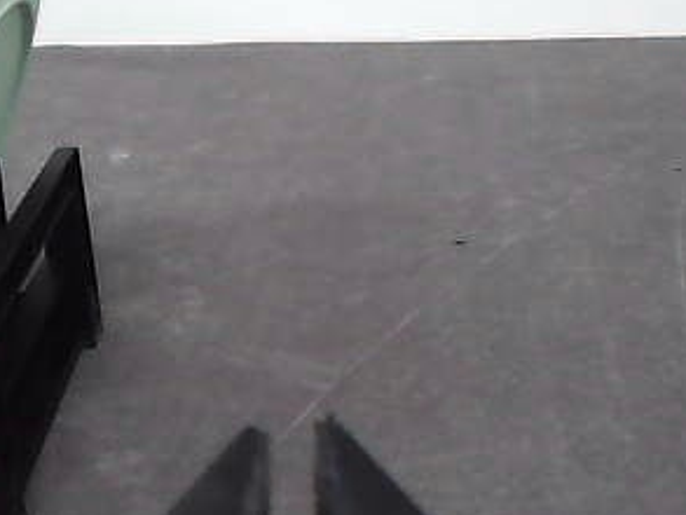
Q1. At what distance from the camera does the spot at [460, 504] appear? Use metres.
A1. Approximately 0.329 metres.

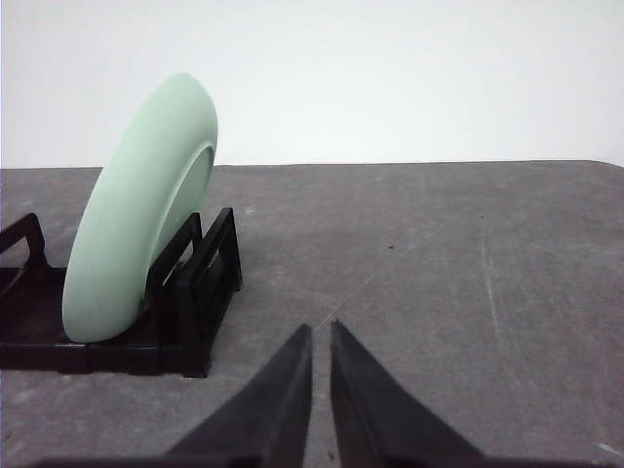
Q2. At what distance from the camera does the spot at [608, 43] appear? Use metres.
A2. Approximately 0.658 metres.

